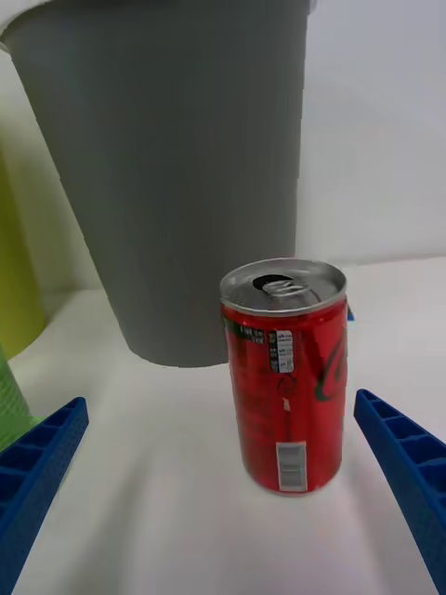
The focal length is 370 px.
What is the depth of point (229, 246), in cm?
24.1
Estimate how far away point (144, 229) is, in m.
0.23
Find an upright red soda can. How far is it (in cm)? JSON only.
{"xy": [286, 376], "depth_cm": 14.2}
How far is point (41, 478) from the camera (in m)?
0.10
